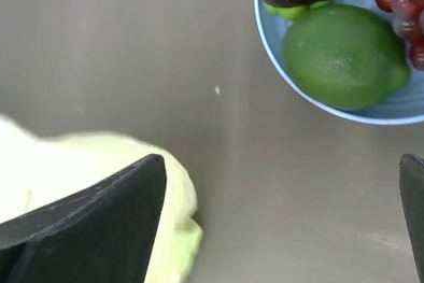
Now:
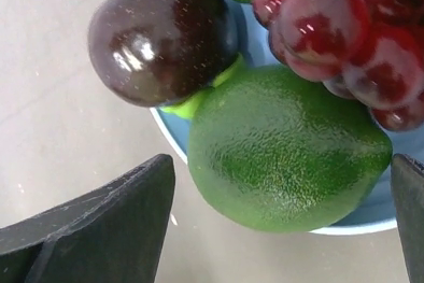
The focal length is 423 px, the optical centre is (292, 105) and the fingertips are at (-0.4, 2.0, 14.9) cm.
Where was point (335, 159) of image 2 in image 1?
[379, 68]
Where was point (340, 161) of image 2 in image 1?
[382, 71]
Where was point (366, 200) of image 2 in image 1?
[382, 102]
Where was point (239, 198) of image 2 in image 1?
[312, 69]
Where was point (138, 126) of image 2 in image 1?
[221, 16]
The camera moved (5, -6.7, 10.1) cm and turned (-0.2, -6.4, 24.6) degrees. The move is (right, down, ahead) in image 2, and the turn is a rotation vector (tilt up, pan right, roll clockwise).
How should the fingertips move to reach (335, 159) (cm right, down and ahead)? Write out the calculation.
Match in image 1: (379, 68)
Lens distortion: small
With the camera's turn undone = (379, 68) rotated by (0.2, 6.4, -24.6) degrees = (404, 22)
Shift in y = 22 − 159 = -137 px
Pixels from centre = 22 − 105 = -83 px
Depth = (focal length × move down − pixels from centre × move ahead) ÷ shift = (423 × (-6.7) − (-83) × 10.1) ÷ (-137) = (-2834.1 − (-838.3)) ÷ (-137) = -1995.8 ÷ (-137) = 14.6 cm
Right of the camera = (x − centre x) × depth ÷ focal length = (335 − 292) × 14.6 ÷ 423 = 1.5 cm
Down from the camera = (y − centre y) × depth ÷ focal length = (159 − 105) × 14.6 ÷ 423 = 1.9 cm
Offset = (right, down, depth) − fingertips = (1.5, 1.9, 14.6) − (-0.4, 2.0, 14.9) = (1.9, -0.1, -0.3) cm
Between the fingers? yes
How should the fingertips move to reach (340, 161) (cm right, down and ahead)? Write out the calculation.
Match in image 1: (382, 71)
Lens distortion: small
With the camera's turn undone = (382, 71) rotated by (0.2, 6.4, -24.6) degrees = (408, 23)
Shift in y = 23 − 161 = -138 px
Pixels from centre = 23 − 105 = -82 px
Depth = (focal length × move down − pixels from centre × move ahead) ÷ shift = (423 × (-6.7) − (-82) × 10.1) ÷ (-138) = (-2834.1 − (-828.2)) ÷ (-138) = -2005.9 ÷ (-138) = 14.5 cm
Right of the camera = (x − centre x) × depth ÷ focal length = (340 − 292) × 14.5 ÷ 423 = 1.6 cm
Down from the camera = (y − centre y) × depth ÷ focal length = (161 − 105) × 14.5 ÷ 423 = 1.9 cm
Offset = (right, down, depth) − fingertips = (1.6, 1.9, 14.5) − (-0.4, 2.0, 14.9) = (2.0, -0.1, -0.4) cm
Between the fingers? maybe
